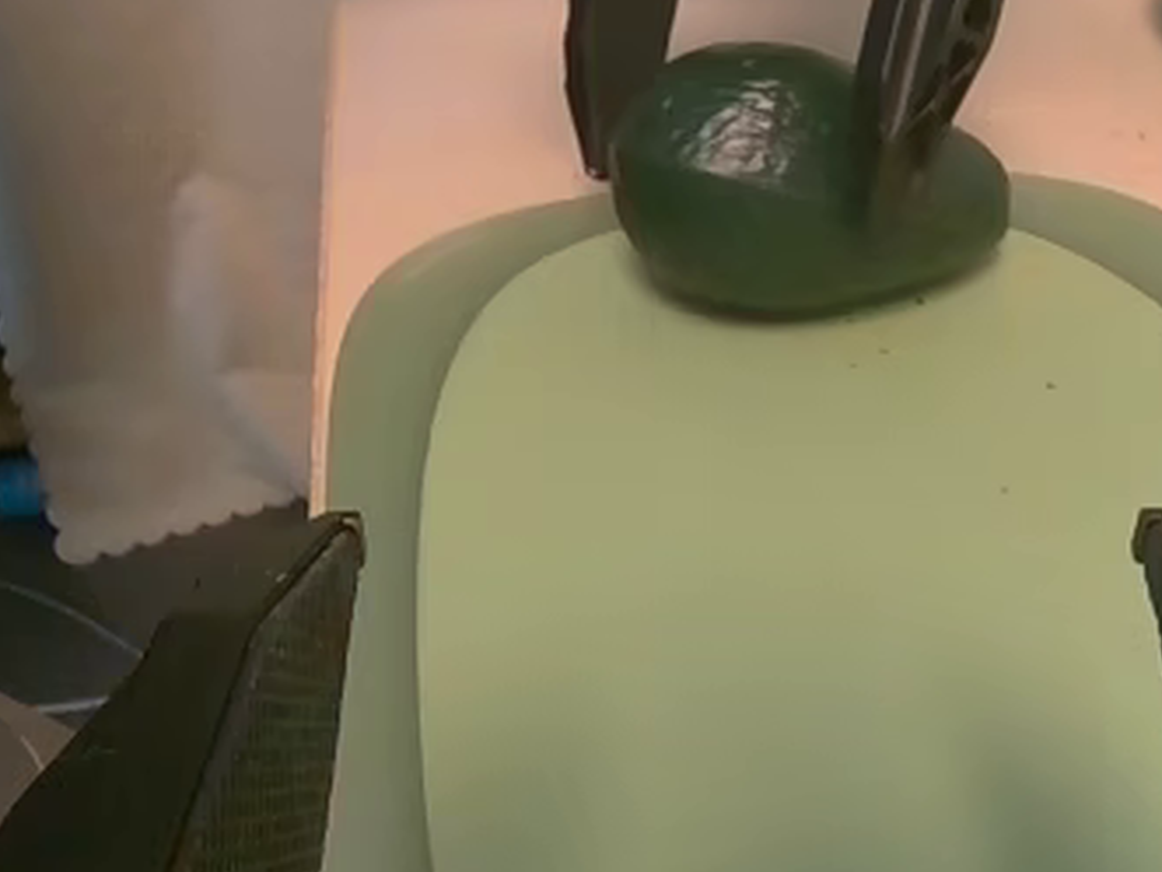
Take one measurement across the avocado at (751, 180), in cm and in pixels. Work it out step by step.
Real span ≈ 8.8 cm
Edges: (614, 180), (1006, 180)
Apparent span = 1006 - 614 = 392 px
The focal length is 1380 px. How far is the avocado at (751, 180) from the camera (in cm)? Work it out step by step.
Distance = focal length × real span / apparent span = 1380 × 8.8 / 392 = 31.0 cm
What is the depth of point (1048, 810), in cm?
20.7
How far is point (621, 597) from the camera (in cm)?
24.1
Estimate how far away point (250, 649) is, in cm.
10.3
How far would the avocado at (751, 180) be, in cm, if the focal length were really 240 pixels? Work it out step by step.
Distance = focal length × real span / apparent span = 240 × 8.8 / 392 = 5.4 cm
